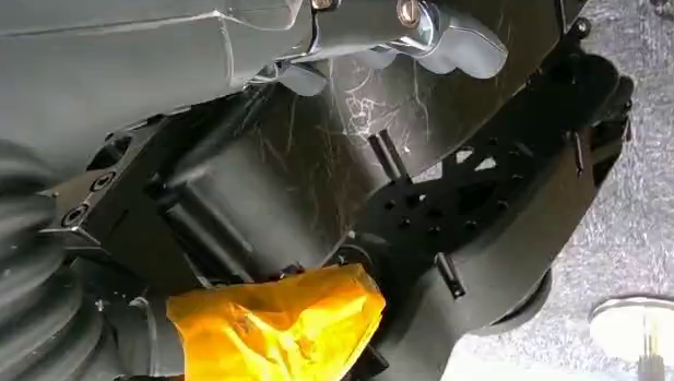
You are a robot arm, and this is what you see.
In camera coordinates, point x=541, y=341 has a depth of 129.2 cm.
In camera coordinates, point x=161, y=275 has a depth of 17.8 cm.
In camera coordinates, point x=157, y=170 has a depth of 18.1 cm.
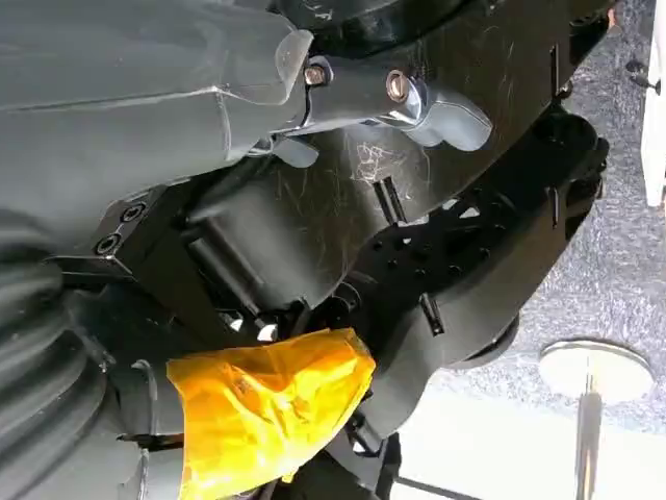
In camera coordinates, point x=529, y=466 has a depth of 130.0 cm.
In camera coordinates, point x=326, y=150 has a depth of 20.9 cm.
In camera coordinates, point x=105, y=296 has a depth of 16.2 cm.
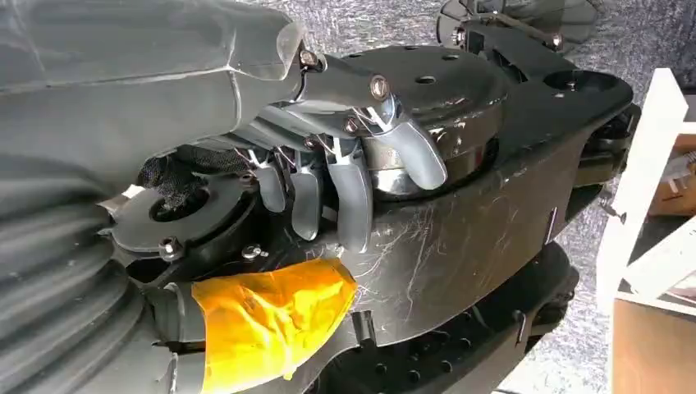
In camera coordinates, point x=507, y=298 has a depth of 31.1 cm.
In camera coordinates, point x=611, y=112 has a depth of 21.4 cm.
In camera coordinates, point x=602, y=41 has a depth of 49.3 cm.
